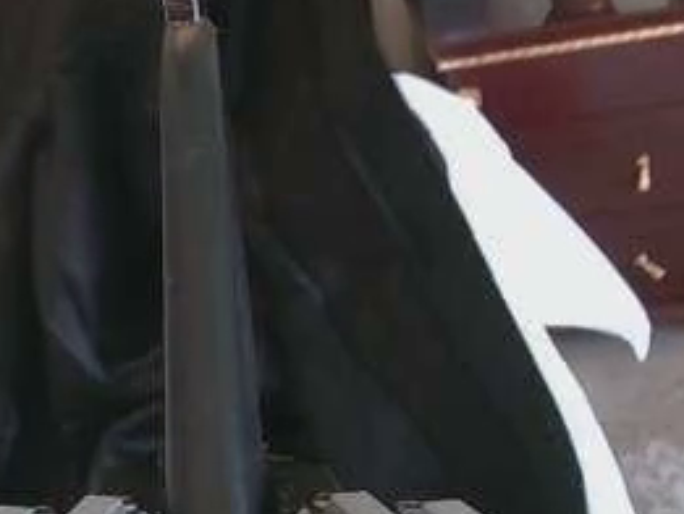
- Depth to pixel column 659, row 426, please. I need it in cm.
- approx. 168.0 cm
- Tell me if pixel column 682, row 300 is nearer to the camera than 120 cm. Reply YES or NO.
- NO
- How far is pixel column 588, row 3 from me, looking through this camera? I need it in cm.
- approx. 165.9 cm
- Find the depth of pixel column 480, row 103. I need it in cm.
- approx. 159.6 cm
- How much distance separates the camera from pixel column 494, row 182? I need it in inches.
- approx. 43.9 in
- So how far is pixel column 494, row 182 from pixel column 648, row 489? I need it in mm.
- approx. 665 mm
